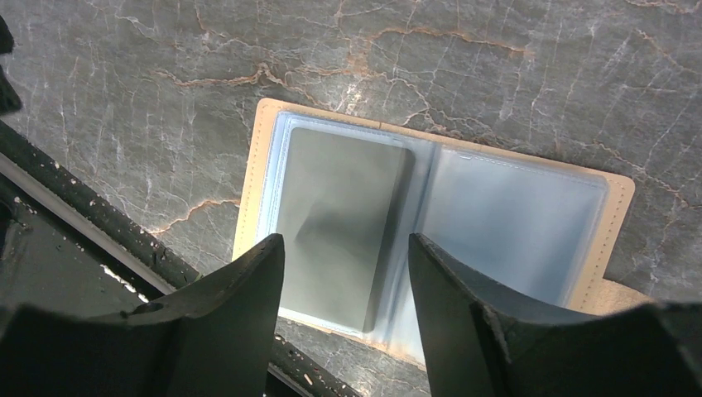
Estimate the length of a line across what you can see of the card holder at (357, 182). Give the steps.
Real size ≈ 16.4 cm
Edge pixels: (240, 208), (598, 286)
Size in the image = √((598 - 240)² + (286 - 208)²) = 366 px
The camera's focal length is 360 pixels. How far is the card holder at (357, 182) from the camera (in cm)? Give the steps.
Depth = focal length × real size / size in the image = 360 × 16.4 / 366 = 16.1 cm
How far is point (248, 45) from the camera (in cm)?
16.8
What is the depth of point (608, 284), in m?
0.14
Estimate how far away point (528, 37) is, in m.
0.14
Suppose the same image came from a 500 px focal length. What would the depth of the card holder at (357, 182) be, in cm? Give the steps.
Depth = focal length × real size / size in the image = 500 × 16.4 / 366 = 22.4 cm
